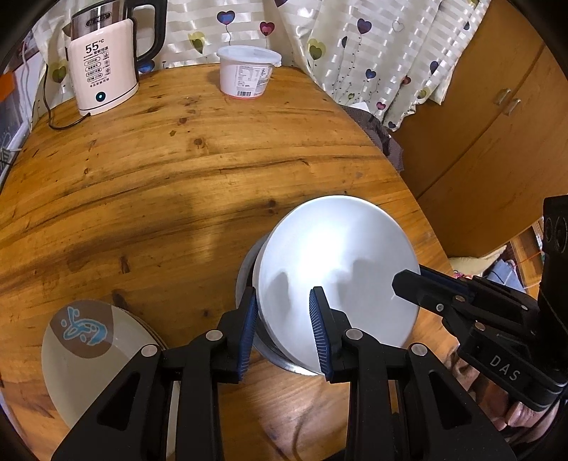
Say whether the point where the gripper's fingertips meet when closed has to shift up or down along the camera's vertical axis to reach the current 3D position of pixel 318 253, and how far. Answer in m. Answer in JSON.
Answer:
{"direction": "up", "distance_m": 0.023}

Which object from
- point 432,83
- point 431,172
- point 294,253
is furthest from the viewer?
point 431,172

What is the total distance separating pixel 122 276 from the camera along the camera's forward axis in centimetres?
16.8

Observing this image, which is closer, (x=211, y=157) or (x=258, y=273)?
(x=258, y=273)

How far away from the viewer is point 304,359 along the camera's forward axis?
11.1cm

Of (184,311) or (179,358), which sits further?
(184,311)

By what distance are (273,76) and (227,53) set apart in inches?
7.88

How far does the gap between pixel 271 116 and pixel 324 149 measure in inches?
4.36

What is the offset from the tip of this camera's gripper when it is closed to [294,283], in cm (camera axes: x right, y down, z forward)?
(0.9, -0.2, 2.1)

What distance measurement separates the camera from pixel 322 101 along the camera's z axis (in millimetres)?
411

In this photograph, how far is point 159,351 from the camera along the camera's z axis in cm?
6.3

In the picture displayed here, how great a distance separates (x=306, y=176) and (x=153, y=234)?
20.2 cm

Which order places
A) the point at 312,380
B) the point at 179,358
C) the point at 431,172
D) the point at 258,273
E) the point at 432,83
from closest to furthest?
the point at 179,358, the point at 258,273, the point at 312,380, the point at 432,83, the point at 431,172

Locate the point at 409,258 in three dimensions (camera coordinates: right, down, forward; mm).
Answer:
(91, 15, 138)

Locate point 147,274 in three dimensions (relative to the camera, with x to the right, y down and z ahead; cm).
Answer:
(-12.8, 3.5, 17.7)

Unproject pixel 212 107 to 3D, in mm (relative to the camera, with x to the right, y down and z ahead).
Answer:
(-118, -220, 310)

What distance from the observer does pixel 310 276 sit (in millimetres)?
159

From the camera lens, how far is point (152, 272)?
0.590 feet

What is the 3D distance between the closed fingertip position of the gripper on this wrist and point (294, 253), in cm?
3.2

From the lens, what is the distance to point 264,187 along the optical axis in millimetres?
256

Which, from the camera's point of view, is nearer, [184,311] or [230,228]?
[184,311]

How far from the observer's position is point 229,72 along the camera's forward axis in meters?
0.290

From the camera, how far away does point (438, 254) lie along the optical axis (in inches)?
11.39

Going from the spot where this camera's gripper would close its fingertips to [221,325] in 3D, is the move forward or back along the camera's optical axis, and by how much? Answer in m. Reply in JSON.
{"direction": "back", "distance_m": 0.044}

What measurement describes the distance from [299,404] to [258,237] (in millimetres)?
173

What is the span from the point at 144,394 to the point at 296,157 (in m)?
0.306

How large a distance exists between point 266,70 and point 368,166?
0.246 m
